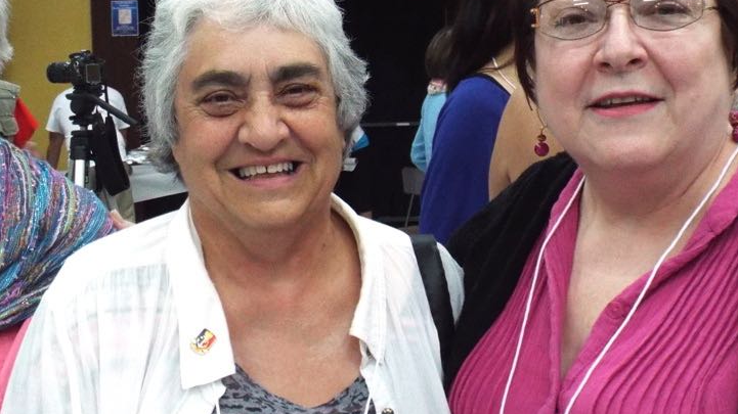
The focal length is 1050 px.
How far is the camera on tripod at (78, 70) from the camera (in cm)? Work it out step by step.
Endpoints: (46, 68), (102, 71)
Actual span ≈ 17.5 cm
Span in pixels = √((102 - 46)² + (71 - 68)²) = 56 px
Depth = focal length · actual span / span in pixels = 1050 · 17.5 / 56 = 328.1 cm
